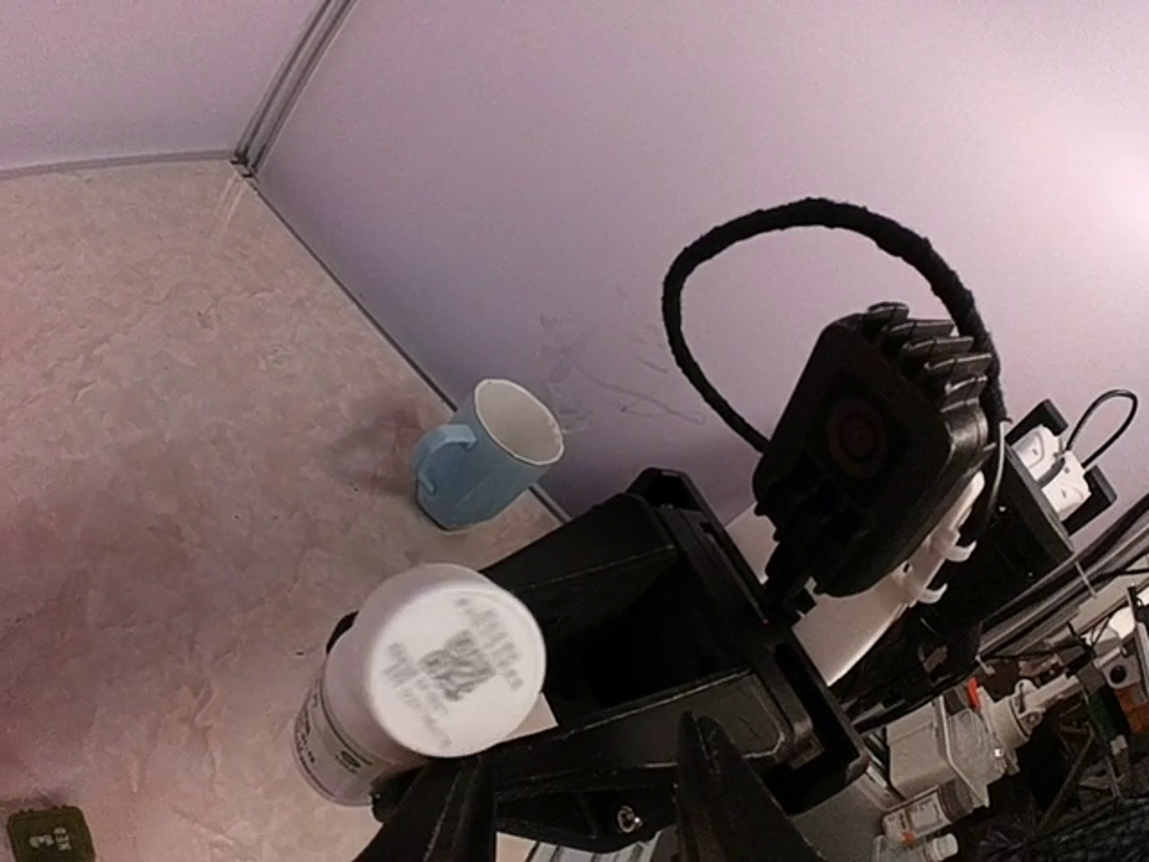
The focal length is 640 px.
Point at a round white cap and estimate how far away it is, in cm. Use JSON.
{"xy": [456, 650], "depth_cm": 8.8}
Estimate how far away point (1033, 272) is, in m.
0.457
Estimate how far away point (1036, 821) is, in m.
2.301
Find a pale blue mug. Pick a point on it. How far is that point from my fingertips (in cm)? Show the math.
Where the fingertips would meet: pixel (584, 746), depth ≈ 9.4 cm
Pale blue mug: pixel (496, 448), depth ≈ 43.9 cm
Ahead = object depth - fingertip depth = 43.9 - 9.4 = 34.5 cm
Right of the fingertips ≈ -5.7 cm
Down from the fingertips ≈ -4.0 cm
Straight-line distance = sqrt(ahead^2 + right^2 + down^2) = sqrt(34.5^2 + (-5.7)^2 + (-4.0)^2) = 35.2 cm
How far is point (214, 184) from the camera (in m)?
0.582
